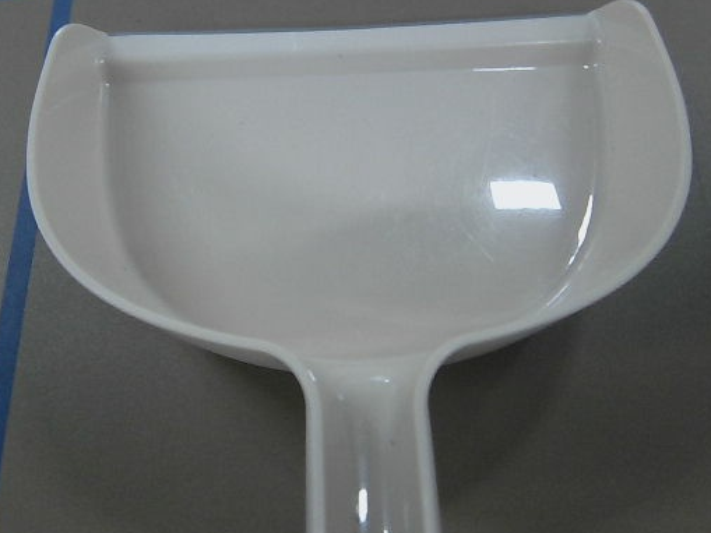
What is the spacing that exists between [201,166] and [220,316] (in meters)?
0.06

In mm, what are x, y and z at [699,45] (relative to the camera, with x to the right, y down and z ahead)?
(157, -102, 301)

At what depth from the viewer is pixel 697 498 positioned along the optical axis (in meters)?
0.23

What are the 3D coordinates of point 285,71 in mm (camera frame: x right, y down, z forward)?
(-29, -81, 266)

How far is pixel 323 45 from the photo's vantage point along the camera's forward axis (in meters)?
0.27

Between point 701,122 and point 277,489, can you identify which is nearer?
point 277,489

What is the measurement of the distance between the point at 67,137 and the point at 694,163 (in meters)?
0.25

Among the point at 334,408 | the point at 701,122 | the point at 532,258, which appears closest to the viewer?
the point at 334,408

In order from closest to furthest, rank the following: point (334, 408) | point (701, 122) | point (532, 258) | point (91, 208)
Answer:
point (334, 408) < point (91, 208) < point (532, 258) < point (701, 122)

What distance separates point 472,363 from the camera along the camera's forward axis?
0.809 ft

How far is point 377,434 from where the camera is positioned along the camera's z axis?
149 mm

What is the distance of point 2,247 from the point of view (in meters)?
0.27

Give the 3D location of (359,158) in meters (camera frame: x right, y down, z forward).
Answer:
(0.002, -0.043, 0.258)

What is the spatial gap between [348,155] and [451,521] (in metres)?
0.14

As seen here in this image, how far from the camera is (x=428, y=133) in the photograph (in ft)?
0.86

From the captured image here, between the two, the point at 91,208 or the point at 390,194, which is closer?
the point at 91,208

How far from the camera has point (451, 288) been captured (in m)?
0.24

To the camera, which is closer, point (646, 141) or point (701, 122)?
point (646, 141)

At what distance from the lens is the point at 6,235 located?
273mm

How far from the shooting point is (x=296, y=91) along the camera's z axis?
0.27 meters

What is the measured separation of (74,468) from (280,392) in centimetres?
7.9

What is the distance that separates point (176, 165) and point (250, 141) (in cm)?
3.1

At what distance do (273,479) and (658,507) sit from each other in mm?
132
